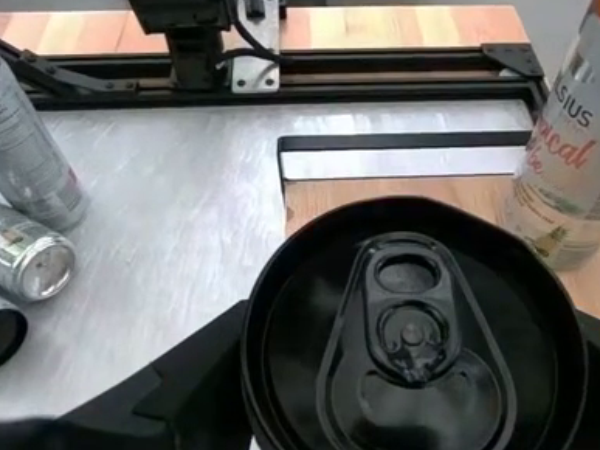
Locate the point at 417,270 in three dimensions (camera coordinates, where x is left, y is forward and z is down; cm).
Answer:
(-2.1, 8.8, 0.8)

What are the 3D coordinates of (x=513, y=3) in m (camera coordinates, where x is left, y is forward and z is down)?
(-0.924, 2.110, -0.952)

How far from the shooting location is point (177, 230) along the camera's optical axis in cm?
47.1

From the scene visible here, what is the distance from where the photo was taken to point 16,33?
653mm

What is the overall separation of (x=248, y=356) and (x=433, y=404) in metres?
0.029

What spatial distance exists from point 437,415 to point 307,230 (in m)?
0.037

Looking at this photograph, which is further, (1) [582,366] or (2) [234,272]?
(2) [234,272]

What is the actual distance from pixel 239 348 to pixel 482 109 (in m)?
0.538

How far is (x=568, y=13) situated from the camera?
206.3cm

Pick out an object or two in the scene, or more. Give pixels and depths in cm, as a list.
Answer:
- upright dark-topped can [410, 368]: 7.5 cm

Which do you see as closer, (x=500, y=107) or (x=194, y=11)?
(x=194, y=11)

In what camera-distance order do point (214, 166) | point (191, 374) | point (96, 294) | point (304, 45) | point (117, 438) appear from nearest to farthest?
1. point (117, 438)
2. point (191, 374)
3. point (96, 294)
4. point (214, 166)
5. point (304, 45)

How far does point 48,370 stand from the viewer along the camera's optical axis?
1.305 feet

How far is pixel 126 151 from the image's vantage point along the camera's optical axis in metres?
0.534

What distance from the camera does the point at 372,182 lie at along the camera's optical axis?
0.985ft

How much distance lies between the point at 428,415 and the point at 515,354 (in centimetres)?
1.9

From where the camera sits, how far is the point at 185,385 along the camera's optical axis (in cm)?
6.8

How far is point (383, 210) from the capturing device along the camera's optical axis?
0.092m
